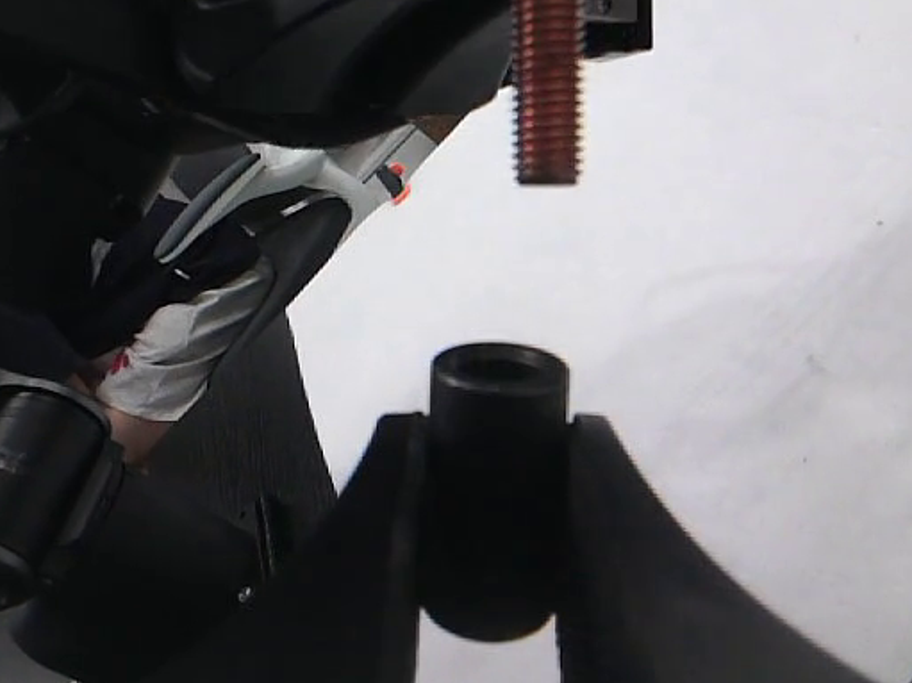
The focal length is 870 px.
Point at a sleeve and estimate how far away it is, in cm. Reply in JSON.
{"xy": [498, 480], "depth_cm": 11.0}
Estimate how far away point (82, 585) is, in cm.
41.4
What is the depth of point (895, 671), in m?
0.229
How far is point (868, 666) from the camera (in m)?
0.235
